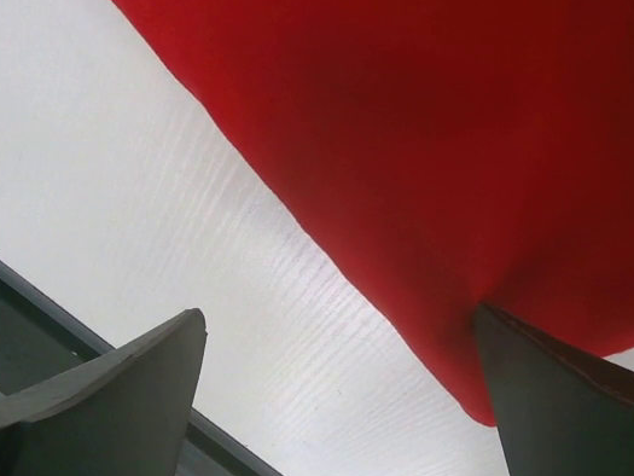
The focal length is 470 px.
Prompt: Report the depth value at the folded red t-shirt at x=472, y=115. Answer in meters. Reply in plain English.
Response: 0.129 metres from the camera.

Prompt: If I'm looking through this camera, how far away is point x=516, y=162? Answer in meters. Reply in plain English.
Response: Around 0.131 metres.

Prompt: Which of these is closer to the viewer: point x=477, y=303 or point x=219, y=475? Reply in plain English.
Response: That would be point x=477, y=303.

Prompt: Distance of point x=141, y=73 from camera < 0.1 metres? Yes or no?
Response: no

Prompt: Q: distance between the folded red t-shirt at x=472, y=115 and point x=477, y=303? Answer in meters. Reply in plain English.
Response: roughly 0.055 metres

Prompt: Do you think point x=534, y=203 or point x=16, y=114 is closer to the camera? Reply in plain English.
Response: Point x=534, y=203, by the look of it.

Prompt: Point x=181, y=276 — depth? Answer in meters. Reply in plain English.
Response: It's 0.238 metres away.

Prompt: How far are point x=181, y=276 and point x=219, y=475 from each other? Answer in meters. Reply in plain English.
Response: It comes to 0.174 metres.

